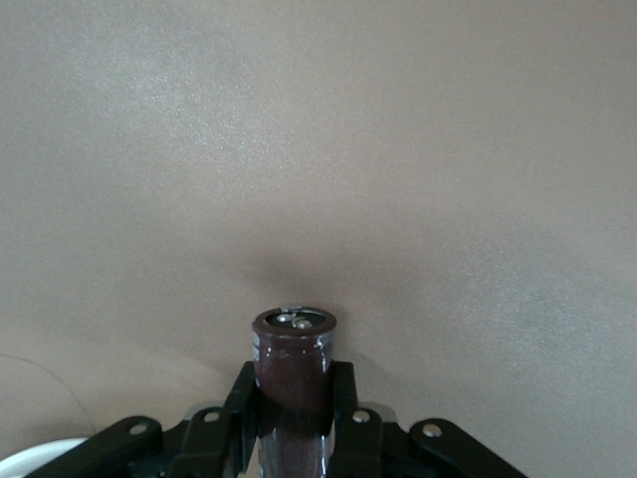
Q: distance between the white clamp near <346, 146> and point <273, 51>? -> white clamp not visible
Which is nearer in depth, point <501, 465> or point <542, 273>? -> point <501, 465>
How far would I have to move to get from point <499, 436> to point <226, 80> in a straight line? -> 19.0 cm
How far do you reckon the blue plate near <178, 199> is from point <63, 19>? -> not in this picture
Point <579, 31> and the capacitor near <294, 362>: distance? -> 16.4 cm
